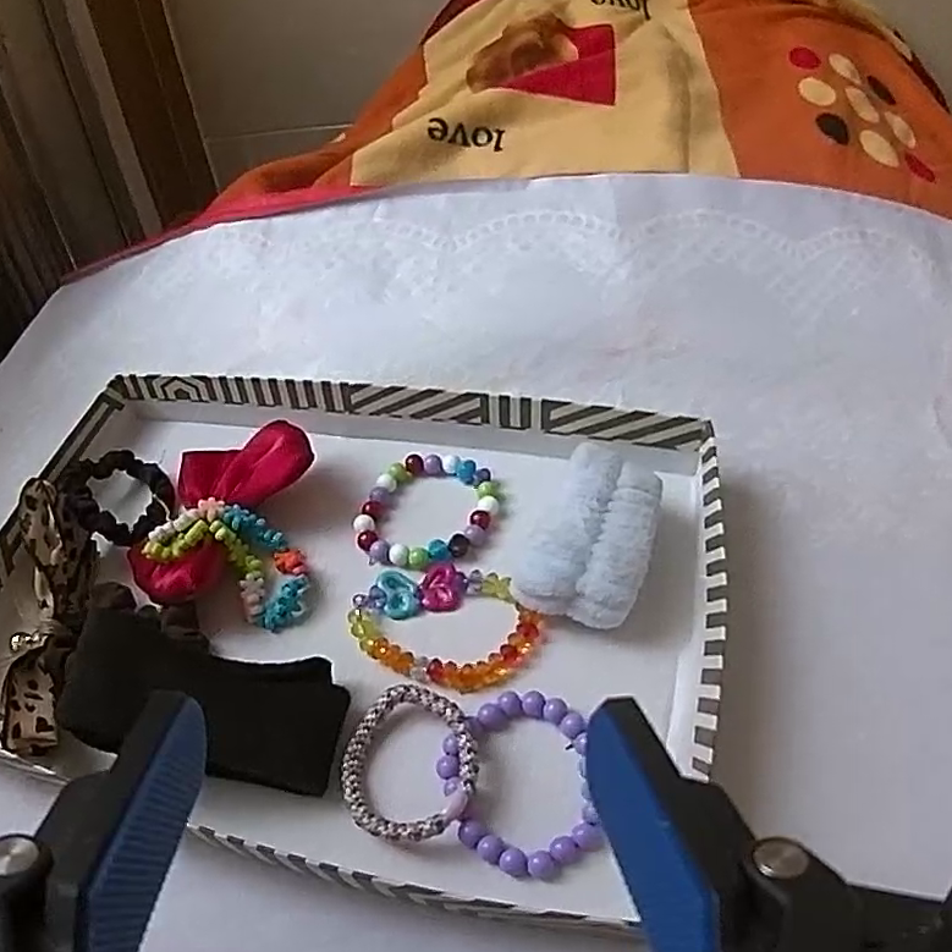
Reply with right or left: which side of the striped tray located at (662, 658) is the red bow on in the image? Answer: Left
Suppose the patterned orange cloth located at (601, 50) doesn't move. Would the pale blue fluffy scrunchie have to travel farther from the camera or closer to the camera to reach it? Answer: Farther
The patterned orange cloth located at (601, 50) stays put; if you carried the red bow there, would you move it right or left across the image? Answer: Right
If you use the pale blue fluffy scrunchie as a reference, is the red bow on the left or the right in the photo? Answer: Left
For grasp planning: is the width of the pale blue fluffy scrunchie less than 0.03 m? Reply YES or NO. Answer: NO
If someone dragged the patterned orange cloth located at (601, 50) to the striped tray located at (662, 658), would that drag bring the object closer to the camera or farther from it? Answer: Closer
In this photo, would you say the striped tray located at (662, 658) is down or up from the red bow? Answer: Down
